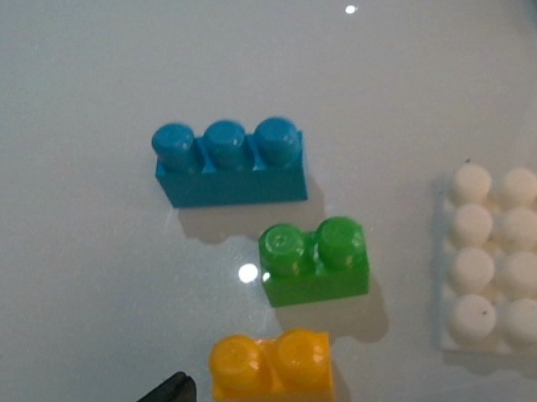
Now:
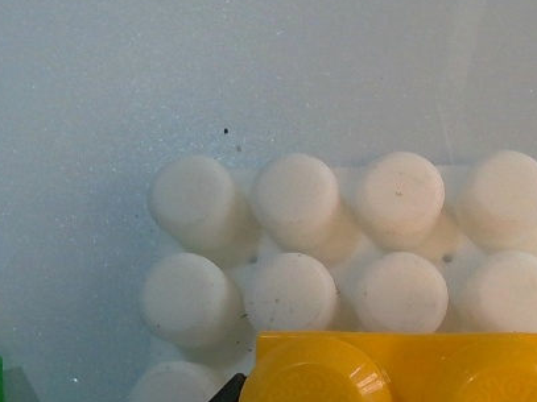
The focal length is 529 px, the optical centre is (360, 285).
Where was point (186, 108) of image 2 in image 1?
[444, 149]
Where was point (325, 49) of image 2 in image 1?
[512, 129]
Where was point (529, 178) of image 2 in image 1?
out of view
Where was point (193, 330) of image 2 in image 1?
[479, 234]
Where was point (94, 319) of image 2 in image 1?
[404, 240]
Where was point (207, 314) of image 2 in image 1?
[486, 228]
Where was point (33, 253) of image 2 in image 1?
[369, 208]
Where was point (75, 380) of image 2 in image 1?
[397, 267]
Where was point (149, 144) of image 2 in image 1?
[426, 164]
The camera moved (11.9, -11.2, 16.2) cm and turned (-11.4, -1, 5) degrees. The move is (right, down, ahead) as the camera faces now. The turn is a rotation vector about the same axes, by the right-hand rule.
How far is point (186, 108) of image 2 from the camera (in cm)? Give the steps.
In image 1: (444, 149)
Lens distortion: small
Corrected for the turn = (444, 149) rotated by (11.4, 1, -5) degrees = (442, 21)
Shift in x = 442 − 186 = 256 px
Pixels from centre = 442 − 360 = 82 px
Depth = (focal length × move right − pixels from centre × move ahead) / shift = (529 × 11.9 − 82 × 16.2) / 256 = (6295.1 − 1328.4) / 256 = 4966.7 / 256 = 19.4 cm
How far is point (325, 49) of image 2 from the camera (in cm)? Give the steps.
In image 1: (512, 129)
Lens distortion: small
Corrected for the turn = (512, 129) rotated by (11.4, 1, -5) degrees = (515, -10)
Shift in x = 515 − 325 = 190 px
Pixels from centre = 515 − 360 = 155 px
Depth = (focal length × move right − pixels from centre × move ahead) / shift = (529 × 11.9 − 155 × 16.2) / 190 = (6295.1 − 2511) / 190 = 3784.1 / 190 = 19.9 cm
